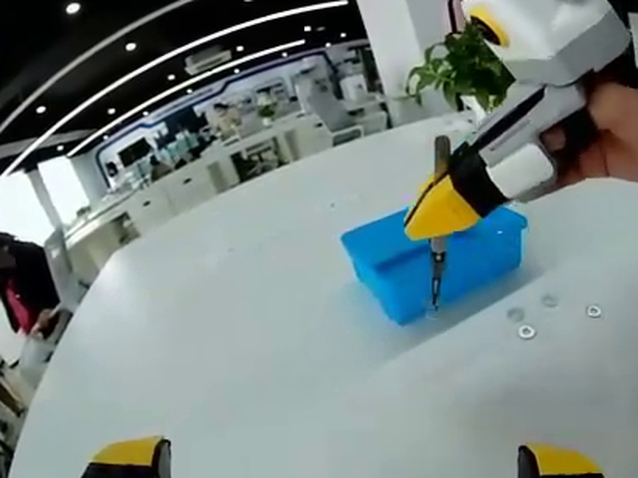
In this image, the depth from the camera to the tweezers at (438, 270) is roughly 0.21 meters.
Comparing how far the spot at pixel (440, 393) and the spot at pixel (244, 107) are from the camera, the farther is the spot at pixel (244, 107).
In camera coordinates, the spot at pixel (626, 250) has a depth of 0.25 meters.
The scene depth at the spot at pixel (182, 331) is 0.41 meters.
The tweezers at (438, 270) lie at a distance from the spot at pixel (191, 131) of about 5.26 meters.
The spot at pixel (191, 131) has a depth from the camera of 4.71 meters.
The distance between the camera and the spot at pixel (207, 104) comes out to 4.75 meters.
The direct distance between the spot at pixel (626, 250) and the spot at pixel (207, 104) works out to 5.44 meters.
